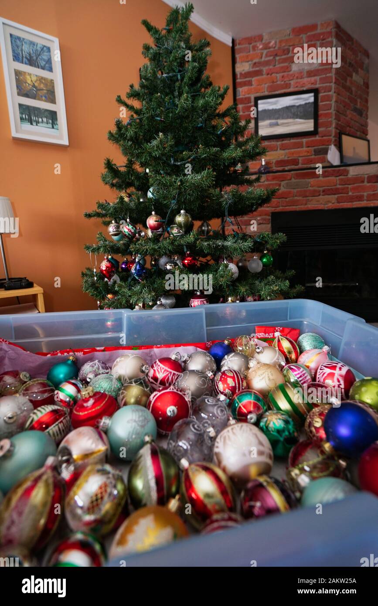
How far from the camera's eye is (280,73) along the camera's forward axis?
2719mm

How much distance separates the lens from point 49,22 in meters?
2.01

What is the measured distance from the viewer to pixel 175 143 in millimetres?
1455

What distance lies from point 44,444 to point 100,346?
1.54 feet

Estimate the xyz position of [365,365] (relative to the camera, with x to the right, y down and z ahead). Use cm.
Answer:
(42, 15, 82)

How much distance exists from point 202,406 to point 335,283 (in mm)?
2213

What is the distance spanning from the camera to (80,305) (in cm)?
239

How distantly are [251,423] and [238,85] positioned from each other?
9.81 feet

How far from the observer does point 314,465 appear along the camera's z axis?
0.51 meters

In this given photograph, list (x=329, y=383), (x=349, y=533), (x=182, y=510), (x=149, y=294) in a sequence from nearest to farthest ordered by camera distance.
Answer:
(x=349, y=533) < (x=182, y=510) < (x=329, y=383) < (x=149, y=294)

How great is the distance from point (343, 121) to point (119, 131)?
221cm

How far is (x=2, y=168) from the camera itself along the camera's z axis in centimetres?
193

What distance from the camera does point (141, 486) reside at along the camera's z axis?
1.60ft

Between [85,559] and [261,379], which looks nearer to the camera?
[85,559]

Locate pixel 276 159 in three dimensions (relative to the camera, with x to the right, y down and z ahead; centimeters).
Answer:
(72, -119, 280)

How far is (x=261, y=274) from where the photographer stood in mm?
1675

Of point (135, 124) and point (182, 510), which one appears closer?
point (182, 510)

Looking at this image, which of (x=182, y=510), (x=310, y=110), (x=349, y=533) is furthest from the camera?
(x=310, y=110)

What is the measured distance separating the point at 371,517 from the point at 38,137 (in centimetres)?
233

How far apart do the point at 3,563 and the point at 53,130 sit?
2.29 metres

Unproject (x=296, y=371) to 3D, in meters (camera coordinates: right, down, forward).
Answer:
(0.24, 0.16, 0.77)

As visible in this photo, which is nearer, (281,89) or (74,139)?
(74,139)

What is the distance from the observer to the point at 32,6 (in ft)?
6.36
